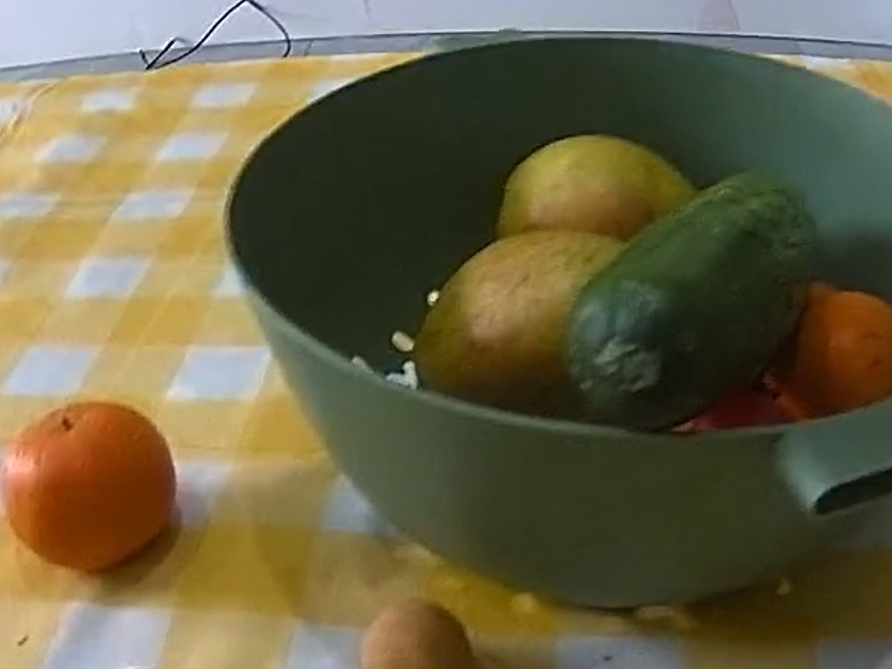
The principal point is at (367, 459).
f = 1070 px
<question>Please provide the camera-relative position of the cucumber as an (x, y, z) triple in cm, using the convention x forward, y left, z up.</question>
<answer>(17.3, -5.3, 2.3)</answer>
